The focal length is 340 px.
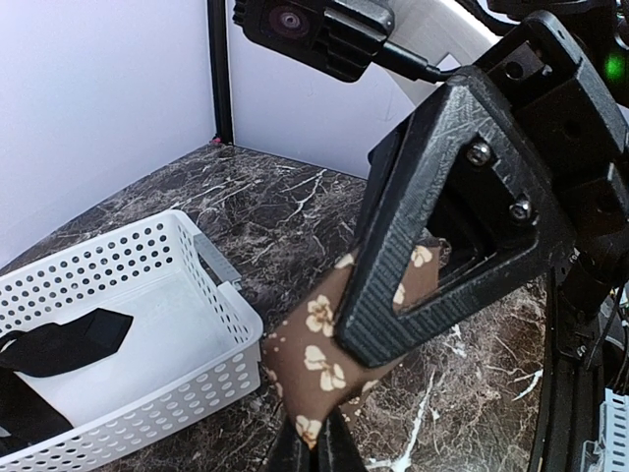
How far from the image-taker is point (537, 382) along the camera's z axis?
265 millimetres

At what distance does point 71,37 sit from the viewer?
393 mm

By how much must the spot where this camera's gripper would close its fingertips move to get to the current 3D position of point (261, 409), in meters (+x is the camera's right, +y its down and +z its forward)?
(-0.040, 0.093, 0.170)

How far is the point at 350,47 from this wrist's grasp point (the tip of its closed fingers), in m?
0.118

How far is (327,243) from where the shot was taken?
44.3 centimetres

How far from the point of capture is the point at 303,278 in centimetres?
39.2

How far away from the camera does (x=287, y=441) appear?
0.070 metres

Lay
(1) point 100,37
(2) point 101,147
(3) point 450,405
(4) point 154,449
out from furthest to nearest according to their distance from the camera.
1. (2) point 101,147
2. (1) point 100,37
3. (3) point 450,405
4. (4) point 154,449

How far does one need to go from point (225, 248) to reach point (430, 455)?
33.9 centimetres

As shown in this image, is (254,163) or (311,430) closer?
(311,430)

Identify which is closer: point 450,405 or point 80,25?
point 450,405

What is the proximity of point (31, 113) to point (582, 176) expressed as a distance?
631 millimetres

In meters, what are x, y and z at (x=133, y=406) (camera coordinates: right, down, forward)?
(-0.110, 0.107, 0.177)

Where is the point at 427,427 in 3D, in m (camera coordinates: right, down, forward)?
(0.103, 0.162, 0.244)

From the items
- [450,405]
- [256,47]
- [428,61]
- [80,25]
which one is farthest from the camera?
[256,47]

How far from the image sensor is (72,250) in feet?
0.971

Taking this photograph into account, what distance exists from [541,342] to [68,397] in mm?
499

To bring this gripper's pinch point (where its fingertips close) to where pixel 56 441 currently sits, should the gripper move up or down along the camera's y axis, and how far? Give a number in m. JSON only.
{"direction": "down", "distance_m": 0.077}

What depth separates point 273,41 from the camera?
11.1cm

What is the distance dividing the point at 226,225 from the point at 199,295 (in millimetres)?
143

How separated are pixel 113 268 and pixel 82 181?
0.296 m

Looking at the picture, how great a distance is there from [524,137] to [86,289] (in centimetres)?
40.6

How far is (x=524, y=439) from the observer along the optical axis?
220 mm

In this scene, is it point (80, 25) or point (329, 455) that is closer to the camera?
point (329, 455)

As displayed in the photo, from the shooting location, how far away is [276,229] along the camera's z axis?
0.468m

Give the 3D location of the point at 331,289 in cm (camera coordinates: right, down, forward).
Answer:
(0.7, 1.3, 8.5)

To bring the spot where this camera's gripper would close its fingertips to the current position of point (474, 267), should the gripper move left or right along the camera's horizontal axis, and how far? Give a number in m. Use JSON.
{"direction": "right", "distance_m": 0.050}
